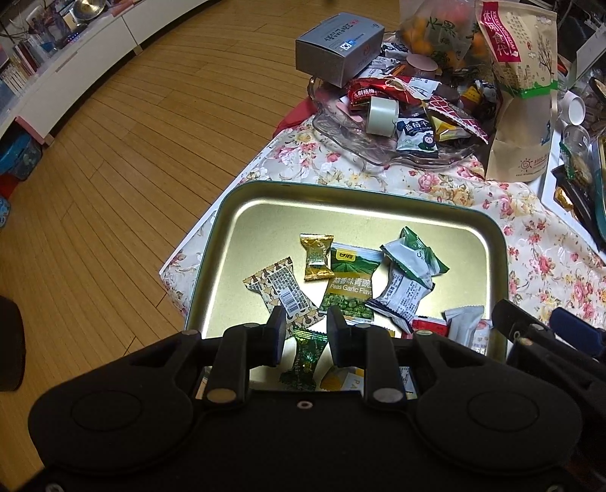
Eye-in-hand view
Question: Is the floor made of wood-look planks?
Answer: Yes, the floor has wood-look planks.

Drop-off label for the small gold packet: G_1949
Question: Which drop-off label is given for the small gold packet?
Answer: The drop-off label for the small gold packet is G_1949.

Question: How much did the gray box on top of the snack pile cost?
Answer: Can't tell from the photo.

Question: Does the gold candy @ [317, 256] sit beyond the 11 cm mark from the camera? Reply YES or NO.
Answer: YES

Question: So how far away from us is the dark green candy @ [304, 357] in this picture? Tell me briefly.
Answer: In camera coordinates, the dark green candy @ [304, 357] has a depth of 23.0 cm.

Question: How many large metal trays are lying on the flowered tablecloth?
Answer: There is one large metal tray on the flowered tablecloth.

